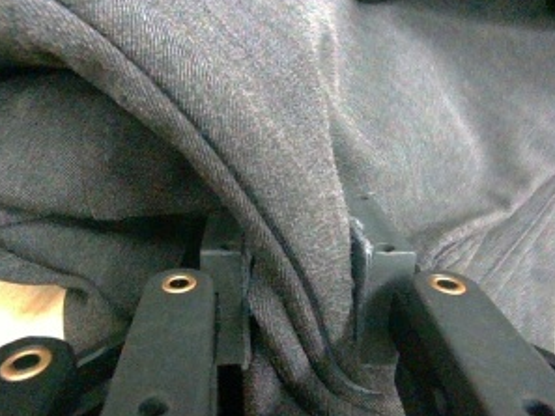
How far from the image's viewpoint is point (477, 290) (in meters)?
0.07

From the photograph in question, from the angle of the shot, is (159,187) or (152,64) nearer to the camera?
(152,64)

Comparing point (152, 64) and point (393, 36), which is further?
point (393, 36)

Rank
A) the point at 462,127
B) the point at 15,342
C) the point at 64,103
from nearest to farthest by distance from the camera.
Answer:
1. the point at 15,342
2. the point at 64,103
3. the point at 462,127

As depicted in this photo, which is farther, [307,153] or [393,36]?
[393,36]

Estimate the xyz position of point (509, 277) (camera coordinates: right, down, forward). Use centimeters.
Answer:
(7.0, 2.1, 12.7)

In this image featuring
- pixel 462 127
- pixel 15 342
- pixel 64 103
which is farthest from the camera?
pixel 462 127

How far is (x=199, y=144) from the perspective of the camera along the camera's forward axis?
0.07 meters

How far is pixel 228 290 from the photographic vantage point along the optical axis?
7.7 cm

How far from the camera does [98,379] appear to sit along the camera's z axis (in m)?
0.06

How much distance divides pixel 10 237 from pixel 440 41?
150mm

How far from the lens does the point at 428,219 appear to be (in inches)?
4.36

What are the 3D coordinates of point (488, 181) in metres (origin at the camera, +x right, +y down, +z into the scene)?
(0.065, -0.008, 0.128)

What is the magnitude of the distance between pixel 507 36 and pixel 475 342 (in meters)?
0.14

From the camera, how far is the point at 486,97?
145 mm

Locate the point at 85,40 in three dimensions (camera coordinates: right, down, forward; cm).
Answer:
(-3.2, -2.8, 6.5)

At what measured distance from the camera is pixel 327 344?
7.8 cm

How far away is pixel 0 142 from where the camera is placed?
0.08 meters

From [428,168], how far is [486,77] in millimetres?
60

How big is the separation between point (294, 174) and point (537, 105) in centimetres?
12.0

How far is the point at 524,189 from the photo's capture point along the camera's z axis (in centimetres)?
12.8
